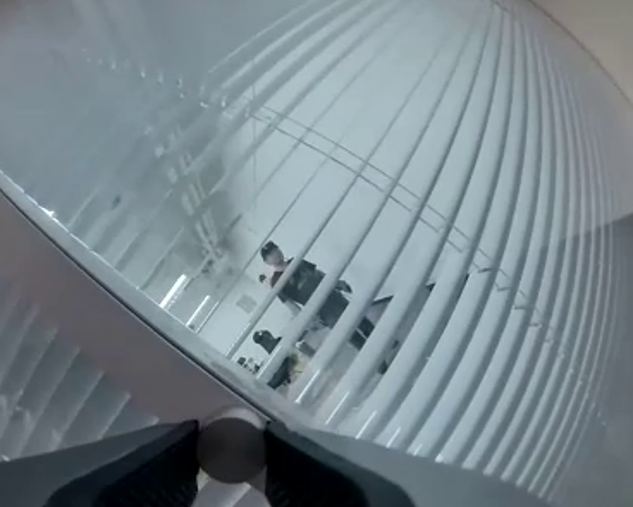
Locate the knob and estimate the distance from the camera (centimeters). Answer "unknown" if you can't see it.
(231, 451), 8.2 cm
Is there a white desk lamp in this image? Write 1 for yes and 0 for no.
0
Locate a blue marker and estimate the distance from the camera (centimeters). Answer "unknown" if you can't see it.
unknown
